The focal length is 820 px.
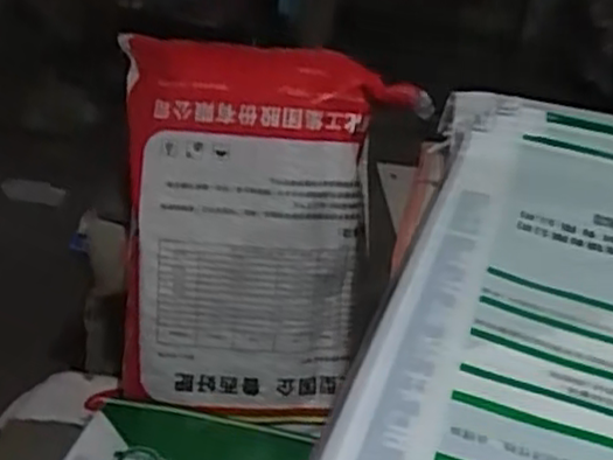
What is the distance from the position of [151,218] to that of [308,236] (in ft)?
0.768

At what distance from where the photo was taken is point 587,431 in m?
0.542

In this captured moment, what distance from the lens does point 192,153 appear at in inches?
47.61

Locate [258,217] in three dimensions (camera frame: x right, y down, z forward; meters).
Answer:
(-0.070, -0.018, 1.209)

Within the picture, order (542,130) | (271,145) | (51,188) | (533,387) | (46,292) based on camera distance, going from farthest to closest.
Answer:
1. (51,188)
2. (46,292)
3. (271,145)
4. (542,130)
5. (533,387)

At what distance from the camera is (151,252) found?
1249 millimetres

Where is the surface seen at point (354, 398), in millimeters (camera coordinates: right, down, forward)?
(32, 114, 555)

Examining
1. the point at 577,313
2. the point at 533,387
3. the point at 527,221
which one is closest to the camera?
the point at 533,387

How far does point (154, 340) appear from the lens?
1.289 metres

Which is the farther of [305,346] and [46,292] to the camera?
[46,292]

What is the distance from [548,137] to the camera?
94.6 cm

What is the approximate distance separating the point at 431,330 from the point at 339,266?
629 millimetres

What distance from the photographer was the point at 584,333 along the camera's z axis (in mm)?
642

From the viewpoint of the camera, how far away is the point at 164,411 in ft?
4.159

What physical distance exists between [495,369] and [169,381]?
802mm

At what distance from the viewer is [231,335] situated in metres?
1.253

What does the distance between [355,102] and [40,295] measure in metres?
0.950

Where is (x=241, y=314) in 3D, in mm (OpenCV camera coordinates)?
(-98, 127, 1239)

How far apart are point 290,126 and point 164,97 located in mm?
196

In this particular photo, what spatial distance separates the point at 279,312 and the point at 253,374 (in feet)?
0.361

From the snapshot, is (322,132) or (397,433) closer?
(397,433)

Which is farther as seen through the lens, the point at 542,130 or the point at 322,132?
the point at 322,132

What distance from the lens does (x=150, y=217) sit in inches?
48.29
